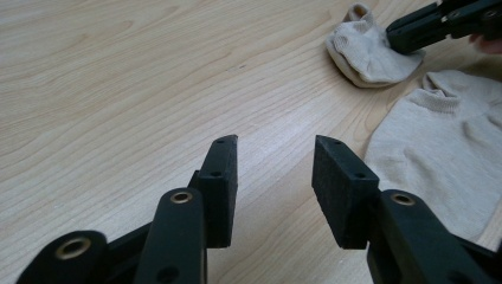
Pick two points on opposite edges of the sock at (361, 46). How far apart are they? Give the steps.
True size ≈ 7.2 cm
Opposite edges: (336, 26), (403, 79)
Size in pixels = √((403 − 336)² + (79 − 26)²) = 85 px
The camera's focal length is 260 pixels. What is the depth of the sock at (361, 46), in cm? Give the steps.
Distance = focal length × true size ÷ size in pixels = 260 × 7.2 ÷ 85 = 22.0 cm
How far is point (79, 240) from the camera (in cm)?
5.7
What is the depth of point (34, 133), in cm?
17.1
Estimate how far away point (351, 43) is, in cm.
21.2
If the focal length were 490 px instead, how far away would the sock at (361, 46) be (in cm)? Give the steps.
Distance = focal length × true size ÷ size in pixels = 490 × 7.2 ÷ 85 = 41.5 cm
